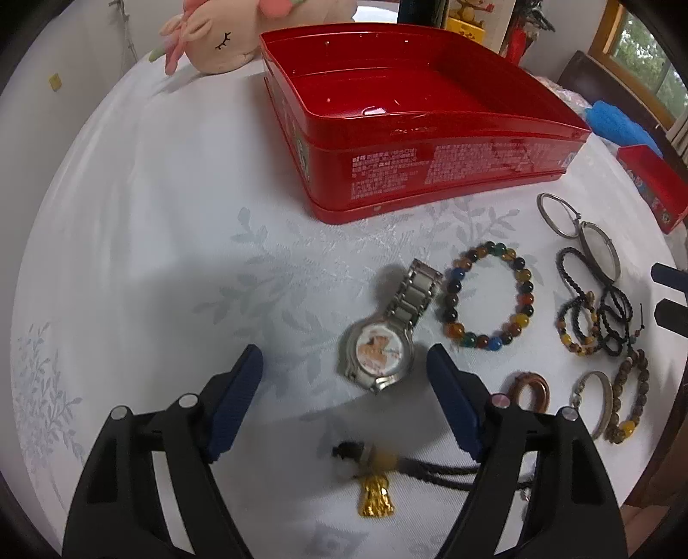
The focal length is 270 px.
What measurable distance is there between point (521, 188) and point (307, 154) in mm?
171

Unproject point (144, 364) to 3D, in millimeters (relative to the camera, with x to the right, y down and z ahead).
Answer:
(-113, 46, 112)

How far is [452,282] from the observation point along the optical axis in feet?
0.43

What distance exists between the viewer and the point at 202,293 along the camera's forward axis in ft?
0.42

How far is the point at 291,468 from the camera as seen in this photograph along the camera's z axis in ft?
0.32

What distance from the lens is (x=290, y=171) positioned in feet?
0.53

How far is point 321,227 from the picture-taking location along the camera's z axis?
14.6 cm

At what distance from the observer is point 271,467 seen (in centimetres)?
9.7

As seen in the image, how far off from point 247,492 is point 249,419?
4.0 centimetres

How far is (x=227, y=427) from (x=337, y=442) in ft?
0.18

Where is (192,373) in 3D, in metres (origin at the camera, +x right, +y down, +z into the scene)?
(-0.077, 0.046, 0.112)

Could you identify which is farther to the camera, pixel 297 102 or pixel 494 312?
pixel 494 312

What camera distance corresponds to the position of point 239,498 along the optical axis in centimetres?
8.9

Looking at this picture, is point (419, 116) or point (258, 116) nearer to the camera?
point (419, 116)

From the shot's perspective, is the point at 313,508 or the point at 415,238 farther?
the point at 415,238

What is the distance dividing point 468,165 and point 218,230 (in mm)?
154

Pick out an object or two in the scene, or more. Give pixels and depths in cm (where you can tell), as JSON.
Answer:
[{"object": "coloured bead bracelet", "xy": [488, 295]}, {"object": "smaller red box", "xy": [654, 189]}, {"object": "open red tin", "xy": [413, 172], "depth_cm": 12.5}, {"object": "silver watch", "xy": [381, 348], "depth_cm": 11.7}, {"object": "cord", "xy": [438, 474]}]

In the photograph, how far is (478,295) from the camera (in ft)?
0.43
